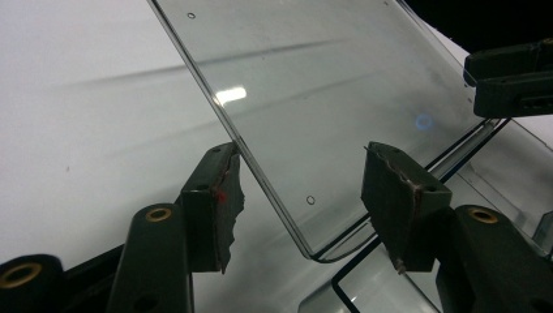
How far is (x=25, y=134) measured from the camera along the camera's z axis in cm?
13.1

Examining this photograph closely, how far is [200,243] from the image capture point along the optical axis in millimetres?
70

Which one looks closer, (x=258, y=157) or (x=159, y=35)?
(x=258, y=157)

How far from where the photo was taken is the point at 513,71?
0.190 meters

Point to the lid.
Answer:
(313, 98)

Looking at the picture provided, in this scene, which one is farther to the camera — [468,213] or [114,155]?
[114,155]

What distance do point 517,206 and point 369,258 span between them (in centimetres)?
14.4

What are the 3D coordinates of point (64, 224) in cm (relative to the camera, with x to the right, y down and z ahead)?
(-8.5, 2.7, 11.3)

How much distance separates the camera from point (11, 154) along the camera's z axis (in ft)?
0.407

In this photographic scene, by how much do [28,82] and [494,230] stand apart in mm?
208

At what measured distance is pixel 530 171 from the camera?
23.5 centimetres

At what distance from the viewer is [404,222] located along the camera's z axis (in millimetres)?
74

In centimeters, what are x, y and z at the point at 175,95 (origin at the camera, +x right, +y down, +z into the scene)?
(-6.2, -3.7, 17.4)

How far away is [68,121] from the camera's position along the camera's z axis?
0.142m

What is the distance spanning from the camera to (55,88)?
0.499 feet

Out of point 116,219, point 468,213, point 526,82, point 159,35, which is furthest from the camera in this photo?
point 159,35
